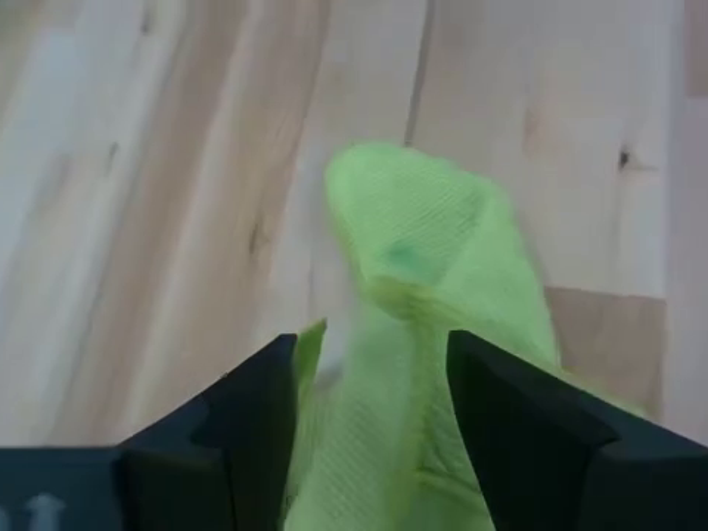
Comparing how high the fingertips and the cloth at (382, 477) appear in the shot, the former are higher.
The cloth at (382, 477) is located 5.0 cm from the end effector's fingertips.
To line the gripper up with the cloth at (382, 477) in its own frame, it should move 0.6 cm to the right and 4.8 cm down.
